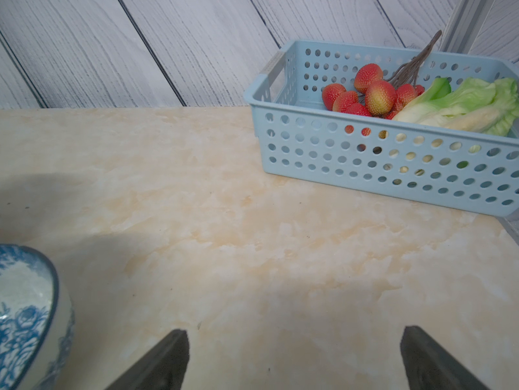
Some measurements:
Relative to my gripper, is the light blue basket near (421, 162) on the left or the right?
Right.
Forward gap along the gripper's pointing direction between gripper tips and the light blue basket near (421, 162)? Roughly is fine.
5 inches.
